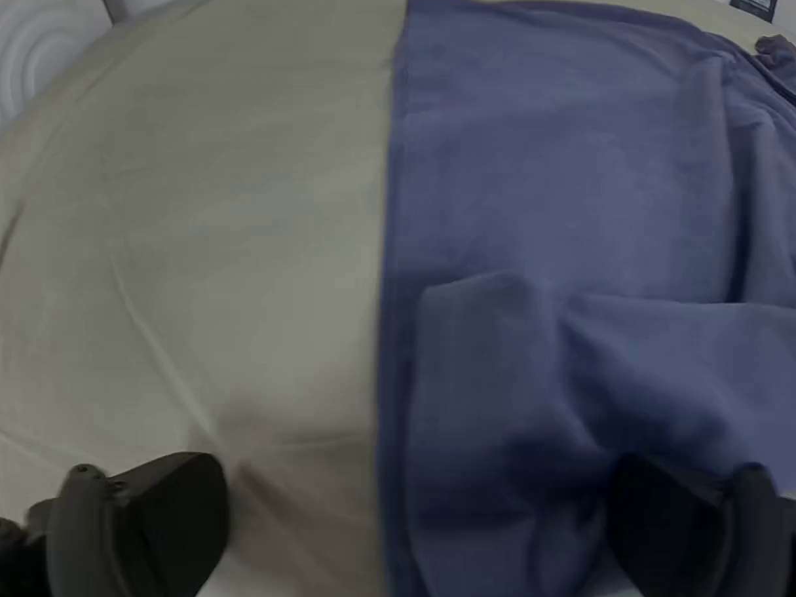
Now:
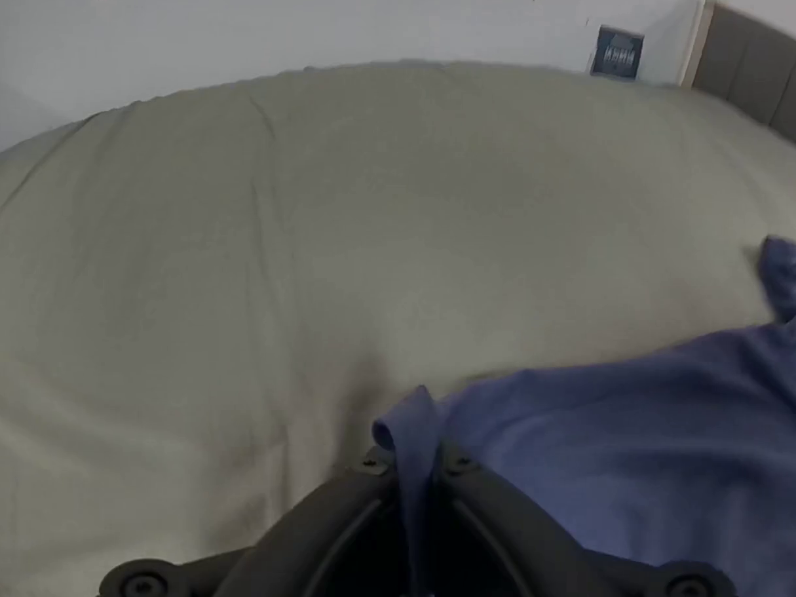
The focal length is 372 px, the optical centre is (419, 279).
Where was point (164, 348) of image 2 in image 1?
[337, 38]
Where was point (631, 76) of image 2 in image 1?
[767, 19]
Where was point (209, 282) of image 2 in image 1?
[380, 17]
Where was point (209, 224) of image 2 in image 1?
[382, 0]
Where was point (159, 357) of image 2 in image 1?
[333, 41]
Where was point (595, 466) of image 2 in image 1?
[679, 136]
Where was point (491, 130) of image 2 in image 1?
out of view
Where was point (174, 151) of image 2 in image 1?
out of view
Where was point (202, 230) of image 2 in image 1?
[375, 1]
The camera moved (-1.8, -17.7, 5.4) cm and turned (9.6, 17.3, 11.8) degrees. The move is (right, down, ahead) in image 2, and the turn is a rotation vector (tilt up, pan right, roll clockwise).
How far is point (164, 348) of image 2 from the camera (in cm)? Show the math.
Same point in image 1: (337, 38)
Lens distortion: too large to triangulate
Depth: about 20.3 cm
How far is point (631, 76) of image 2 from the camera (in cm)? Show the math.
Same point in image 1: (767, 19)
Lens distortion: too large to triangulate
Depth: about 90.4 cm
